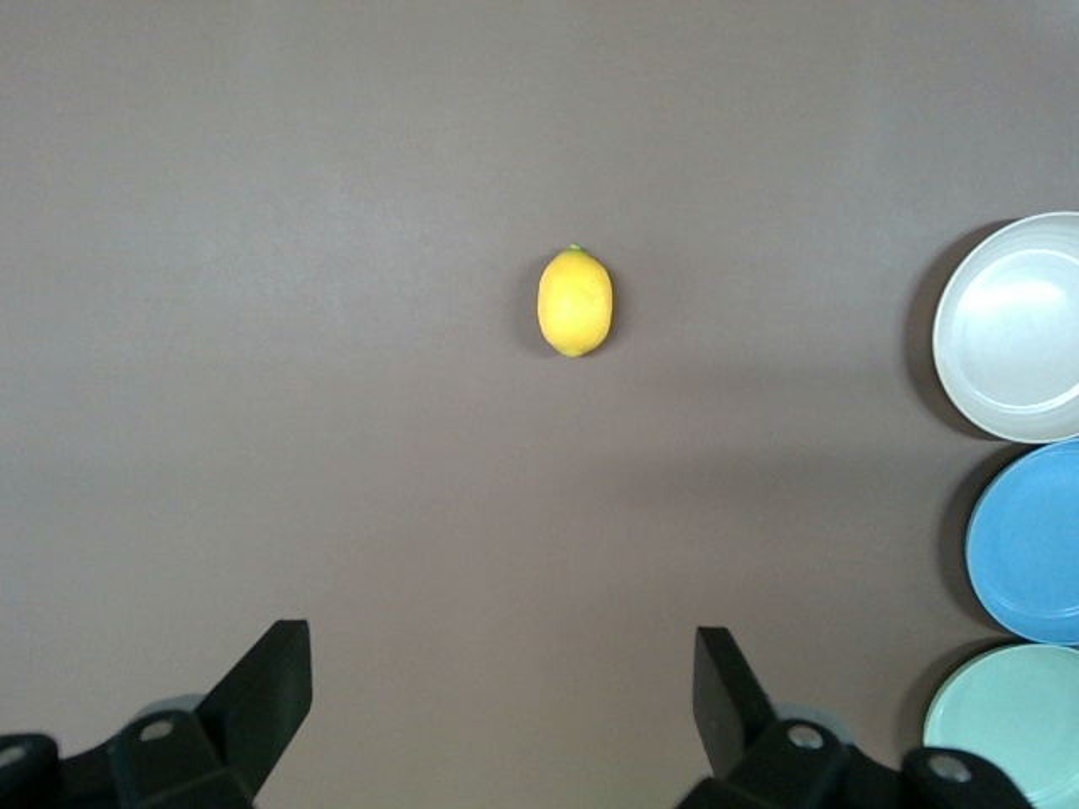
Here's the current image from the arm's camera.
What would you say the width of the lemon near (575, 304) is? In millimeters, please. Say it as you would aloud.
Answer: Fifty-nine millimetres.
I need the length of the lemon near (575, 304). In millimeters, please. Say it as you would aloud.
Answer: Ninety-two millimetres.
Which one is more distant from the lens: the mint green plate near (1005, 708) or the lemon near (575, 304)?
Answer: The mint green plate.
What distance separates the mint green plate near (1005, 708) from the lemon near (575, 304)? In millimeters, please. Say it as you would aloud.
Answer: Five hundred sixty-five millimetres.
